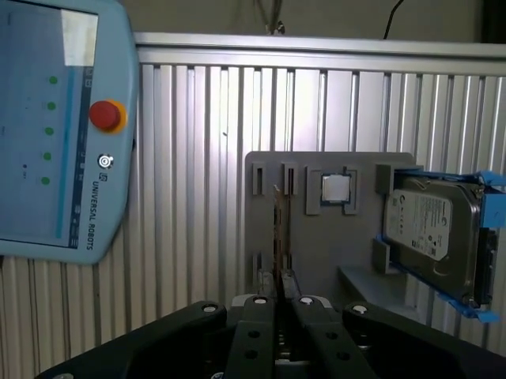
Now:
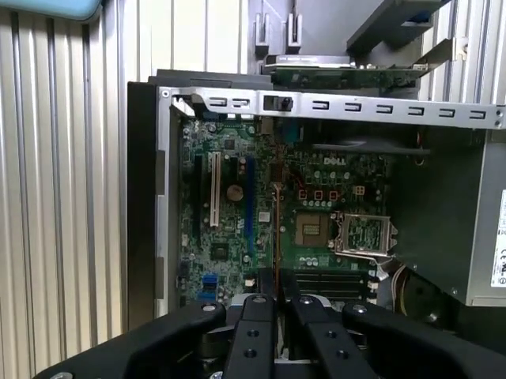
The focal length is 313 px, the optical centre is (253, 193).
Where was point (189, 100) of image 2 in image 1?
out of view
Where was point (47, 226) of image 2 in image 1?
out of view
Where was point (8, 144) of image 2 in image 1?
[24, 357]
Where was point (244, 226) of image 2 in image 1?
out of view
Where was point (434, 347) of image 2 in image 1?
on the gripper
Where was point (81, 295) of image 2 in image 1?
out of view
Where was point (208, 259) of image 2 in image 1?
out of view
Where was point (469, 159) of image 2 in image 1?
out of view
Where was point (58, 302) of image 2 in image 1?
out of view
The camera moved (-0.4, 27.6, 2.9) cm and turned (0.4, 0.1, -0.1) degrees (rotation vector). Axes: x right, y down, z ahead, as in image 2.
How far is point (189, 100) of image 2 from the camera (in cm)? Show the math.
In image 1: out of view, so can't triangulate
Estimated depth ≈ 23.1 cm
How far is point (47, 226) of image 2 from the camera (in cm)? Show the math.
In image 1: out of view, so can't triangulate
Estimated depth ≈ 38.4 cm
